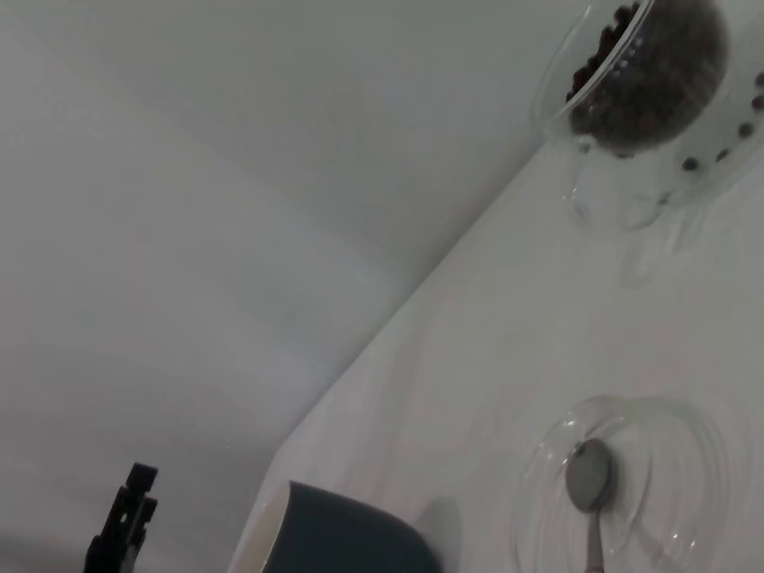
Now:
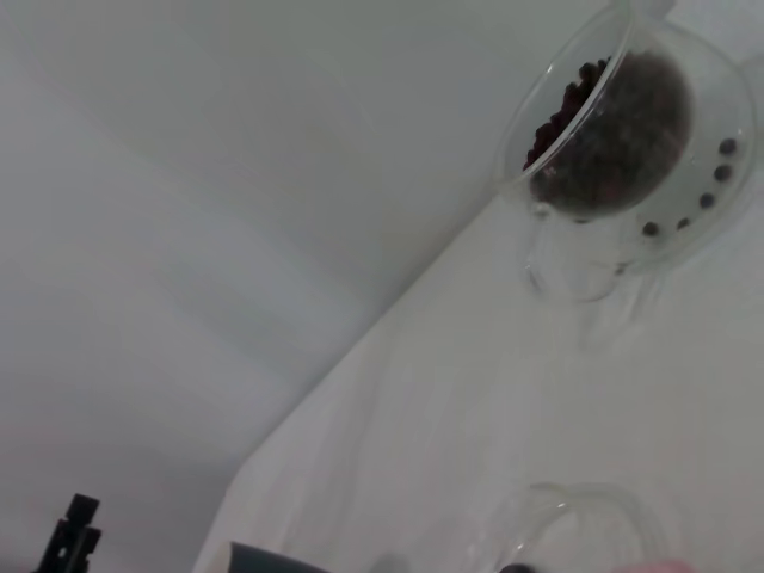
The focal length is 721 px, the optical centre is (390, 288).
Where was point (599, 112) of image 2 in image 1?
[639, 43]
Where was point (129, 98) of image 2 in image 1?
[169, 79]
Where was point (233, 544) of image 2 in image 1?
[291, 484]
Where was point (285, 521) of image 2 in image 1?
[331, 485]
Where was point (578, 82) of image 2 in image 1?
[613, 25]
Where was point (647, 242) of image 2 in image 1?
[688, 176]
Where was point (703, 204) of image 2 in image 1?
[743, 133]
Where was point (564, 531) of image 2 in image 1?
[615, 448]
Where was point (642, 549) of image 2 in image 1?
[695, 451]
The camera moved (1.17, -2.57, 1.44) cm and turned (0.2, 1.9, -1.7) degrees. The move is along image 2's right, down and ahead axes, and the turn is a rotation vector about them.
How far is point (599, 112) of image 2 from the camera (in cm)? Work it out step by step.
In image 1: (639, 43)
Lens distortion: small
Corrected for the turn = (639, 43) rotated by (-0.2, -1.9, 1.7) degrees = (619, 56)
Shift in y = 56 - 112 = -56 px
Pixels from centre = 56 - 288 = -232 px
Depth = (focal length * move down - pixels from centre * move ahead) / shift = (721 * (-2.57) - (-232) * 1.44) / (-56) = (-1852.97 - (-334.08)) / (-56) = -1518.89 / (-56) = 27.1 cm
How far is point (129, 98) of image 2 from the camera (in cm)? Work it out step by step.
In image 1: (169, 79)
Lens distortion: small
Corrected for the turn = (169, 79) rotated by (-0.2, -1.9, 1.7) degrees = (149, 73)
Shift in y = 73 - 98 = -25 px
Pixels from centre = 73 - 288 = -215 px
Depth = (focal length * move down - pixels from centre * move ahead) / shift = (721 * (-2.57) - (-215) * 1.44) / (-25) = (-1852.97 - (-309.6)) / (-25) = -1543.37 / (-25) = 61.7 cm
